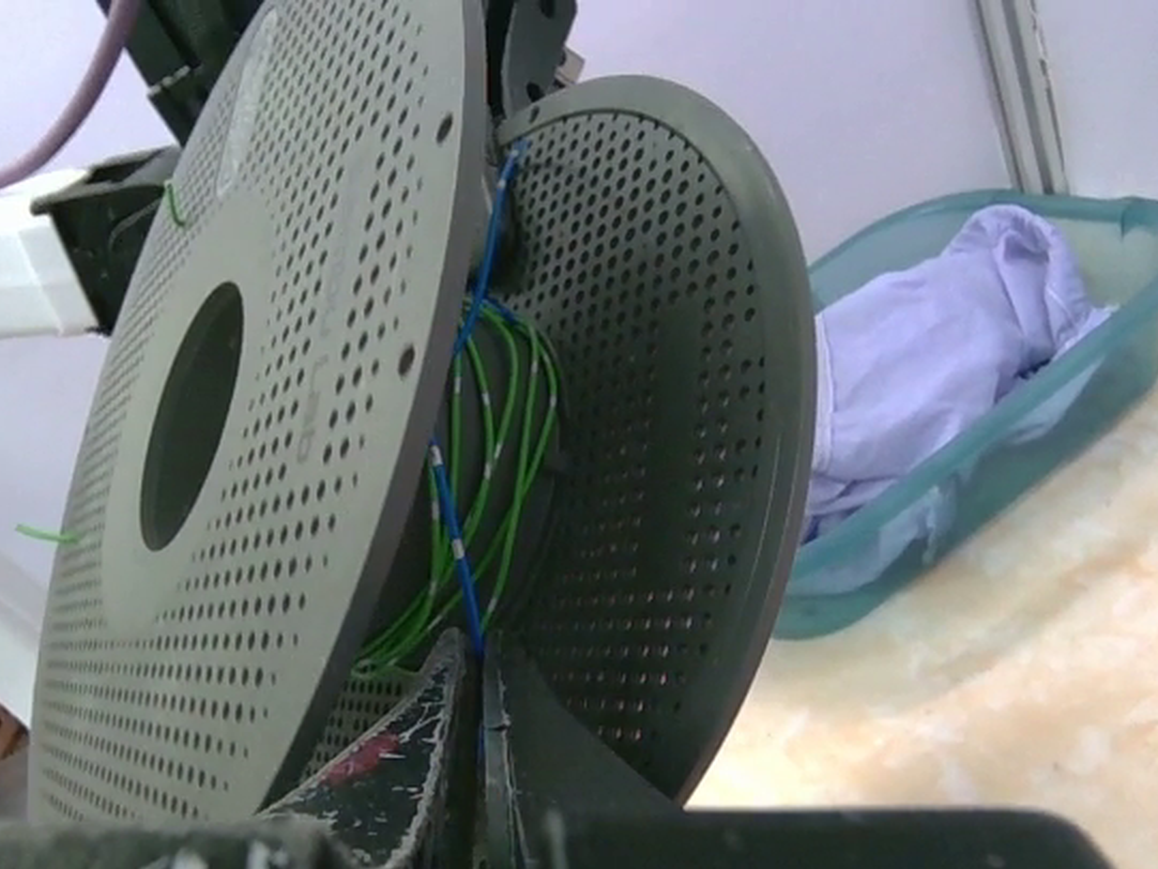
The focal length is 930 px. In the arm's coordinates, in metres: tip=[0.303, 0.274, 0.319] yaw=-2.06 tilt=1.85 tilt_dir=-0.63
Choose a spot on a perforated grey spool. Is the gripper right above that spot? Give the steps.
Perforated grey spool: at (245, 476)
Going straight down, the gripper lands at: (489, 647)
Error right in the picture ≈ -0.022 m
Error up in the picture ≈ 0.010 m
Picture right, in the arm's axes = (cos(yaw), sin(yaw)) = (cos(-2.06), sin(-2.06)) = (-0.470, -0.883)
Picture up, in the arm's axes = (-sin(yaw), cos(yaw)) = (0.883, -0.470)
Move = error right × picture right + error up × picture up = -0.022 × (-0.470, -0.883) + 0.010 × (0.883, -0.470) = (0.019, 0.015) m
Target = tip + move = (0.303, 0.274) + (0.019, 0.015) = (0.322, 0.289) m
Distance to move = √(0.019² + 0.015²) = 0.024 m
Lined up (within 0.02 m)? 0.024 ≥ 0.02, so no
